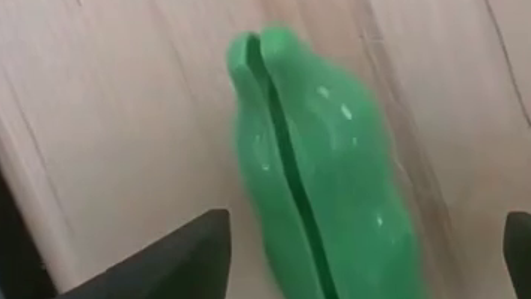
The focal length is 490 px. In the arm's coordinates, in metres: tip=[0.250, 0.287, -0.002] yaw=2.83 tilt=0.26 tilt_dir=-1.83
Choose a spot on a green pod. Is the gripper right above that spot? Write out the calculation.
Green pod: pixel (326, 271)
Where the gripper would land: (378, 228)
Error right in the image ≈ -0.011 m
Error up in the image ≈ -0.001 m
Image right, in the arm's axes = (cos(yaw), sin(yaw)) = (cos(2.83), sin(2.83)) = (-0.952, 0.307)
Image up, in the arm's axes = (-sin(yaw), cos(yaw)) = (-0.307, -0.952)
Move = error right · image right + error up · image up = -0.011 · (-0.952, 0.307) + (-0.001) · (-0.307, -0.952) = (0.011, -0.002) m
Target = tip + move = (0.250, 0.287) + (0.011, -0.002) = (0.261, 0.285) m
Length of the move = √(0.011² + (-0.002)²) = 0.011 m
Lined up (within 0.02 m)? 0.011 < 0.02, so yes
